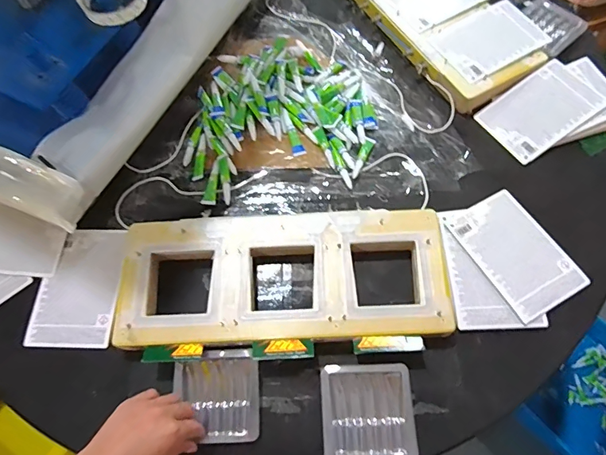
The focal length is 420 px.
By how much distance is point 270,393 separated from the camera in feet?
1.75

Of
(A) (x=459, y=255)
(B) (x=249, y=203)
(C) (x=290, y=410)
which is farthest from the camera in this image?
(B) (x=249, y=203)

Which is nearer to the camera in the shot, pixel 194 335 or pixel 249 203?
pixel 194 335

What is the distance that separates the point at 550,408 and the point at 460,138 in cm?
99.5

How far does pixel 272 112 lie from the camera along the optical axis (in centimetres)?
68.1

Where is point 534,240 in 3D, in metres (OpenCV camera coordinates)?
(0.326, 0.018, 0.587)

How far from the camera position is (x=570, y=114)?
2.098 ft

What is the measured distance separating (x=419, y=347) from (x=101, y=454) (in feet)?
1.17

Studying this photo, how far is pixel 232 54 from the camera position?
0.75 m

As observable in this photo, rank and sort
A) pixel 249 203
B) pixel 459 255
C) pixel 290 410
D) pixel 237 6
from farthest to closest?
1. pixel 237 6
2. pixel 249 203
3. pixel 459 255
4. pixel 290 410

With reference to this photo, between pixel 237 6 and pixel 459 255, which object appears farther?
pixel 237 6

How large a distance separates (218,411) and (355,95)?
1.666 feet

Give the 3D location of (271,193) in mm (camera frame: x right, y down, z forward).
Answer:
(-47, -52, 646)

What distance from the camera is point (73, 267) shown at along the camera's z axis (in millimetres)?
616

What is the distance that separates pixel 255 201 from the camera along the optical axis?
642 millimetres

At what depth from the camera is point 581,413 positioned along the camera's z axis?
3.914 ft

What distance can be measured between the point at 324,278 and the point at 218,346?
0.16 meters

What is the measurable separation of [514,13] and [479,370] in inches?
23.08

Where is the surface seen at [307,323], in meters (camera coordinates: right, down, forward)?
(0.006, 0.120, 0.527)

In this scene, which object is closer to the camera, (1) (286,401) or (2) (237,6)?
(1) (286,401)

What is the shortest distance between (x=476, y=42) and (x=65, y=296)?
0.74 m

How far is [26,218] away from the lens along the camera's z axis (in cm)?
63.9

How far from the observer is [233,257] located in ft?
1.84
